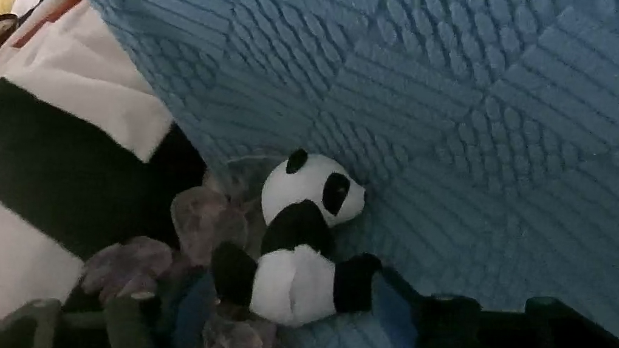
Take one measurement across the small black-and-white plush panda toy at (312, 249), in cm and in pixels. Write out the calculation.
Physical size: about 8.8 cm
Endpoints: (264, 317), (360, 185)
Size in pixels = sqrt((360 - 264)^2 + (317 - 185)^2) = 163 px
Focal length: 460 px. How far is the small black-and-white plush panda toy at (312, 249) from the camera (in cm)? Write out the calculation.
Distance = focal length * physical size / size in pixels = 460 * 8.8 / 163 = 24.8 cm
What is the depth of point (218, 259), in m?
0.252
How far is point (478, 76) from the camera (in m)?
0.162
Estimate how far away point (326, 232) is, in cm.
24.2
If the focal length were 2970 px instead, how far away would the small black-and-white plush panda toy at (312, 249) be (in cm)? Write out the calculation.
Distance = focal length * physical size / size in pixels = 2970 * 8.8 / 163 = 160.3 cm
